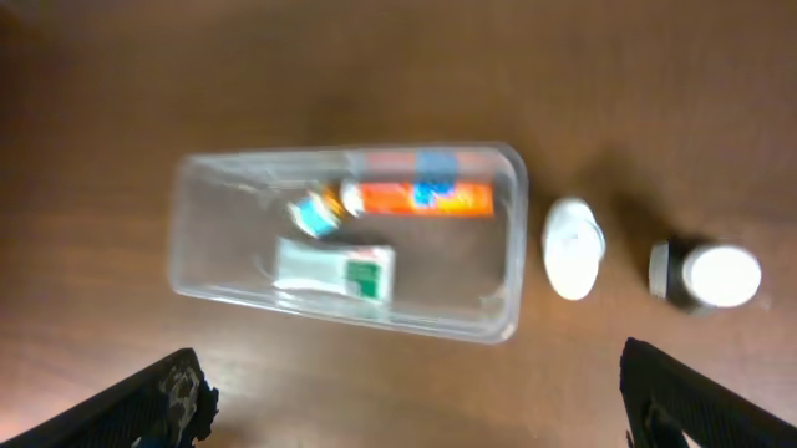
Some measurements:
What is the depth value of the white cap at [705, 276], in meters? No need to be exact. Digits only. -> 0.21
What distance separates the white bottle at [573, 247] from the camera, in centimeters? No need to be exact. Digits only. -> 23
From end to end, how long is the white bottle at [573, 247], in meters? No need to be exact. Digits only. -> 0.07
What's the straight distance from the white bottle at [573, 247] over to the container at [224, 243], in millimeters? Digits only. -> 400
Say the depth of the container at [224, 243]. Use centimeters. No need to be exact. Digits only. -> 49
